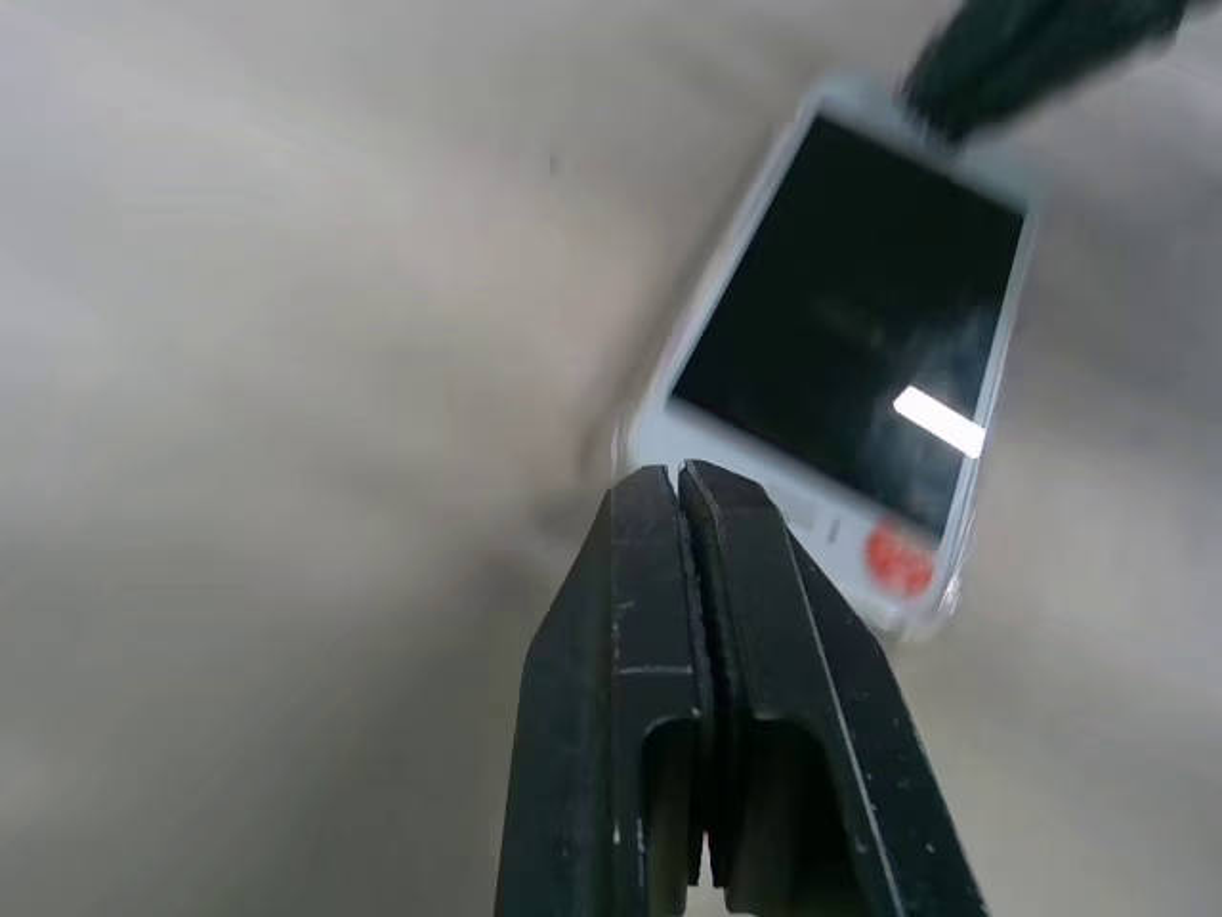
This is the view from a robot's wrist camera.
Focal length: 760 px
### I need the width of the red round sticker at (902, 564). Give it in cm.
1.2 cm.

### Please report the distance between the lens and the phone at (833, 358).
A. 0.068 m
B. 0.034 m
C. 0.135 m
C

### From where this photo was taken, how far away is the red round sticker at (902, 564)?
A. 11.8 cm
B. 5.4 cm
A

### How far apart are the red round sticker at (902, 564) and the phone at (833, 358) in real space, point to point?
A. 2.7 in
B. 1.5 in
B

